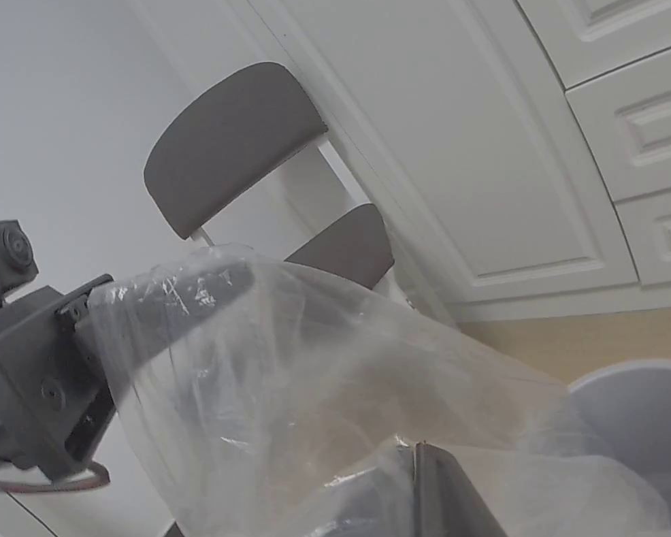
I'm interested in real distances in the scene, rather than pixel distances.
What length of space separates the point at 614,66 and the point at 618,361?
0.48m

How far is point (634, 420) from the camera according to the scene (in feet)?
0.88

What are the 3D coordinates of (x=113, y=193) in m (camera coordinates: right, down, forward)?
(-0.623, -0.202, 0.912)

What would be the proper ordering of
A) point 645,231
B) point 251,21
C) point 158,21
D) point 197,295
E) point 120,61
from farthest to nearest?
point 120,61 → point 158,21 → point 251,21 → point 645,231 → point 197,295

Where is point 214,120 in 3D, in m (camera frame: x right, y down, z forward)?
(-0.243, -0.284, 0.660)

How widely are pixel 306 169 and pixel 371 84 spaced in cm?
30.8

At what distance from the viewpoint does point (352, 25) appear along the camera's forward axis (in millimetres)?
510

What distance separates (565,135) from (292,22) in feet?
1.68

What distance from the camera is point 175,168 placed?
0.69 meters

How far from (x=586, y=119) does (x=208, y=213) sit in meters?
0.69

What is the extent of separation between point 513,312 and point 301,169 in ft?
2.00

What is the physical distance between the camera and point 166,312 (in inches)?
5.11

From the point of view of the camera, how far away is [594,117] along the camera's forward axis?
0.36m

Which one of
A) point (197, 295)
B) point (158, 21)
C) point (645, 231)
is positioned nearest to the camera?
point (197, 295)

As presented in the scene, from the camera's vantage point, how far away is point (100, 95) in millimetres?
865

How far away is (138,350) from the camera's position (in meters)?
0.12

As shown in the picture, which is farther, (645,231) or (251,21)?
(251,21)

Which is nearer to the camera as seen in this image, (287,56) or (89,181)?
(287,56)

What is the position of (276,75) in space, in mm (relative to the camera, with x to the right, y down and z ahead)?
(-122, -362, 626)

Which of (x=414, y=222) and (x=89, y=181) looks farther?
(x=89, y=181)

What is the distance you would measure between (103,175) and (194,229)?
0.42m

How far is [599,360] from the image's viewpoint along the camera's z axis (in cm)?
51.3

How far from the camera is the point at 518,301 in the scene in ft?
2.31
